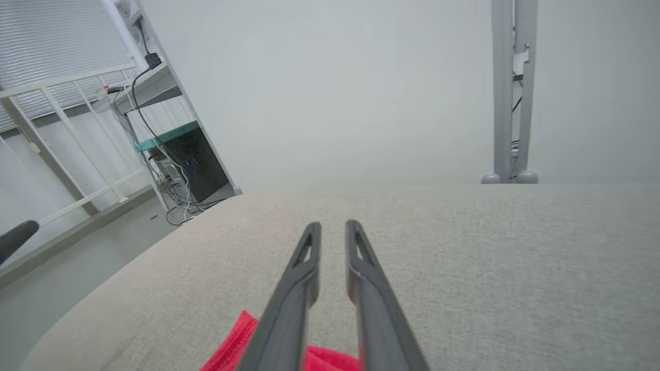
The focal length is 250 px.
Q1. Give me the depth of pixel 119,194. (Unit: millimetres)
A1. Roughly 1819 mm from the viewpoint.

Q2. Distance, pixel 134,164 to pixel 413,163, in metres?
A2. About 2.102 m.

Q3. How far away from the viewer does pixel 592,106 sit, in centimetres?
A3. Roughly 45.2 cm from the viewpoint.

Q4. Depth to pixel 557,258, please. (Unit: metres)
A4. Pixel 557,258 sits about 0.208 m away.

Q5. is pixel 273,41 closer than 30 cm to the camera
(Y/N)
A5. N

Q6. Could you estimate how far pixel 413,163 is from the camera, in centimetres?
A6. Pixel 413,163 sits about 68.5 cm away.

